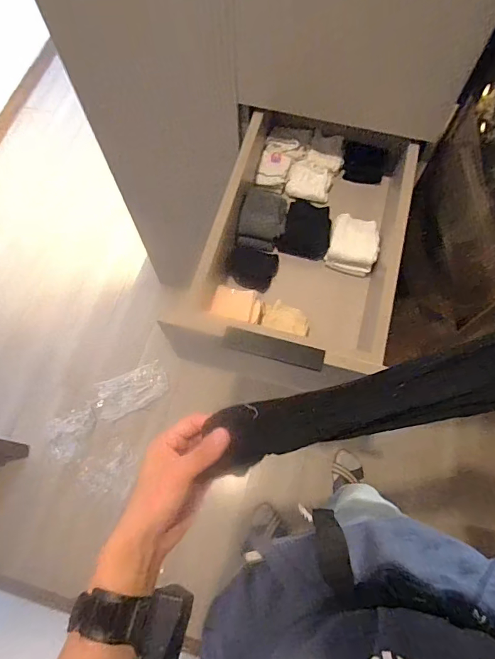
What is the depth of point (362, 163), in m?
0.850
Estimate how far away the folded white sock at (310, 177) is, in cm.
87.4
